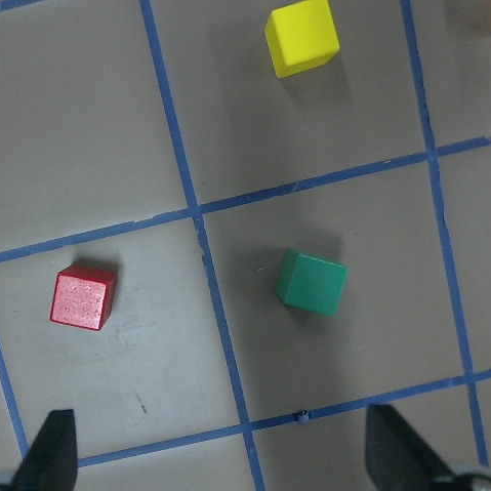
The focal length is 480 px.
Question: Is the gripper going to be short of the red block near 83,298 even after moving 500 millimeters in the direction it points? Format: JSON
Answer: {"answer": false}

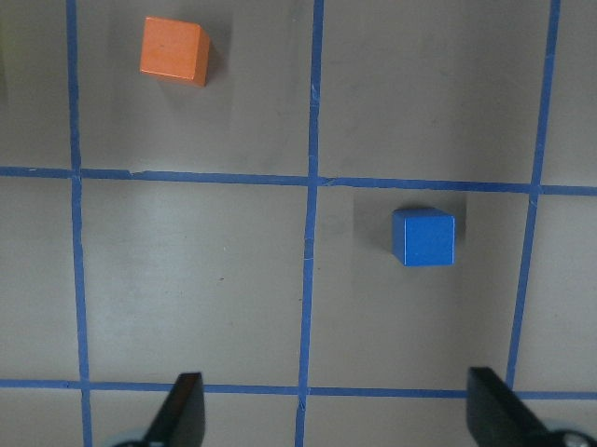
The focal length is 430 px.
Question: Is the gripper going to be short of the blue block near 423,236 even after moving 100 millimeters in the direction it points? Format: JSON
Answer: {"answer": true}

